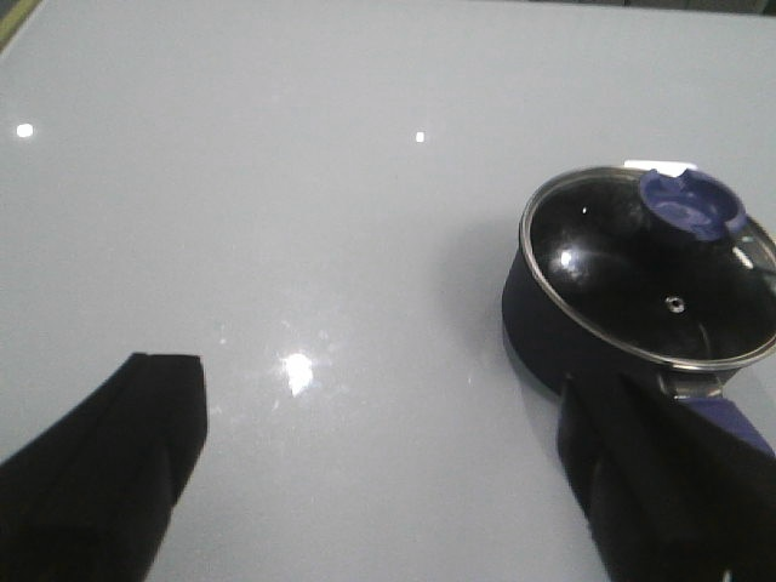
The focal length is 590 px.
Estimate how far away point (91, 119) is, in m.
0.558
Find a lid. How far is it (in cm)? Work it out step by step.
Location: (656, 260)
Endpoints: (648, 172), (648, 358)
Size in pixels = 358 − 172 = 186 px
True size ≈ 11.0 cm
Depth = focal length × true size / size in pixels = 590 × 11.0 / 186 = 34.9 cm
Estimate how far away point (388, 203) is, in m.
0.522
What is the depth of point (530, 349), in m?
0.404
